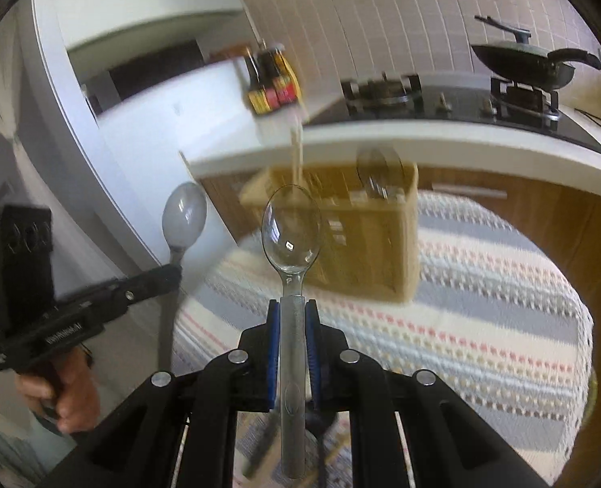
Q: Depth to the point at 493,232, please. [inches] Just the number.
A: 11.2
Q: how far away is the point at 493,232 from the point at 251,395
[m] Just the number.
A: 0.376
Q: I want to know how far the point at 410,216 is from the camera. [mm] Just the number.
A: 198
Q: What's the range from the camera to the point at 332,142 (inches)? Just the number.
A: 16.3
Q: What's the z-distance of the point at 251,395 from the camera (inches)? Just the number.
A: 2.5
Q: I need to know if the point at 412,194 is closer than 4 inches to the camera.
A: no
